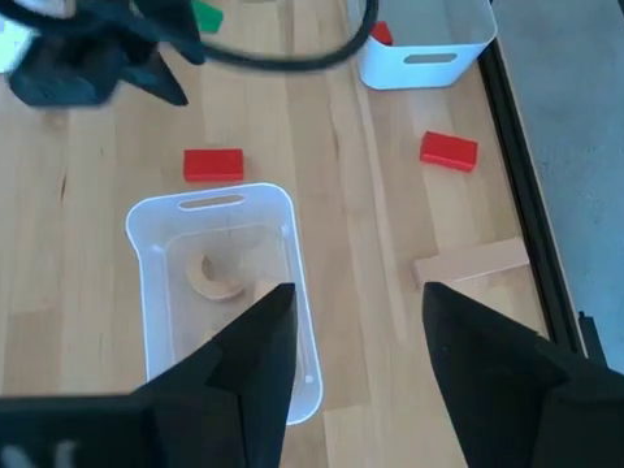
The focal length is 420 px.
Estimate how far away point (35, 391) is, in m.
0.378
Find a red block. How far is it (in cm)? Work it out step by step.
Pixel: (449, 151)
Edges: (422, 145), (476, 157)
Span in the image = sqrt((476 - 422)^2 + (157 - 145)^2) = 55 px
True span ≈ 6.2 cm
Depth = focal length * true span / span in the image = 420 * 6.2 / 55 = 47.3 cm
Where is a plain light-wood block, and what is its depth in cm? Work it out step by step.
Pixel: (472, 261)
Edges: (413, 274), (525, 251)
Span in the image = sqrt((525 - 413)^2 + (274 - 251)^2) = 114 px
True span ≈ 12.4 cm
Depth = focal length * true span / span in the image = 420 * 12.4 / 114 = 45.7 cm
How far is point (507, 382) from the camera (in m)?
0.069
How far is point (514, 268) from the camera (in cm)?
44.9
